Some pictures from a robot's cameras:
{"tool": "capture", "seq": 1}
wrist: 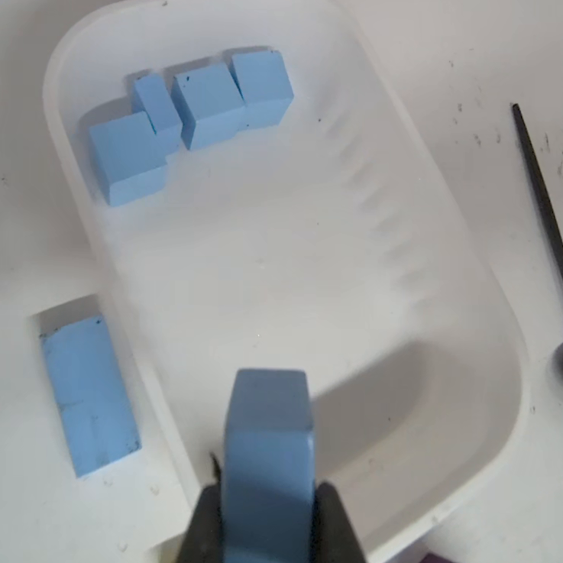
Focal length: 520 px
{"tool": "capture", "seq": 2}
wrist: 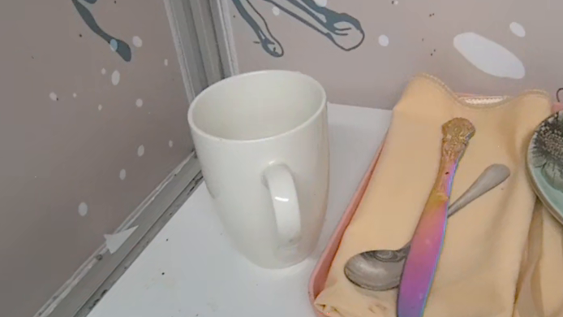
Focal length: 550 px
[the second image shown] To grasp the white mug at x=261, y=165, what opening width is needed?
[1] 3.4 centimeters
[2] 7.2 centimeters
[2]
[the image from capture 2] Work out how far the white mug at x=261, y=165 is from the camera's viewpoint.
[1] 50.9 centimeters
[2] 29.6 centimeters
[2]
